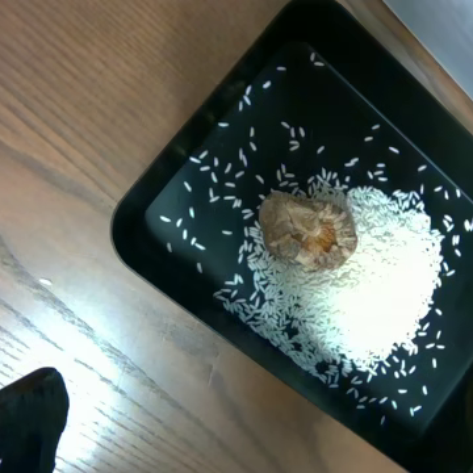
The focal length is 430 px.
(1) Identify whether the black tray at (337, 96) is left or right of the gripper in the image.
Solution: right
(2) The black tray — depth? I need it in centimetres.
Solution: 28.3 cm
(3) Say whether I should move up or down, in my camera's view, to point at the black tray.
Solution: up
